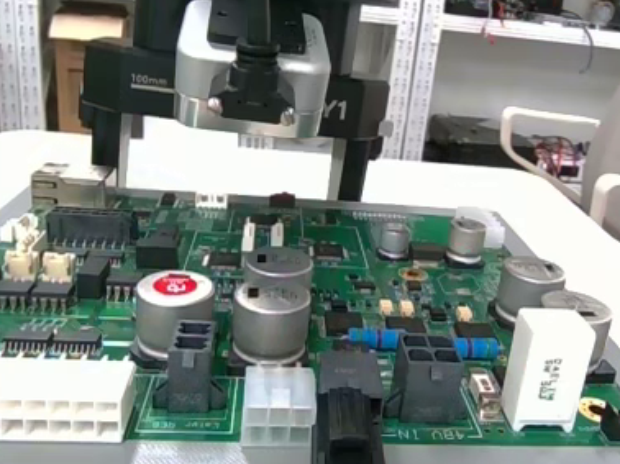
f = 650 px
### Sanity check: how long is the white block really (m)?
0.030 m

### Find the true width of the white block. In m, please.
0.018 m

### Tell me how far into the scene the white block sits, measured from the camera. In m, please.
0.148 m

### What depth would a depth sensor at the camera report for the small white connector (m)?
0.135 m

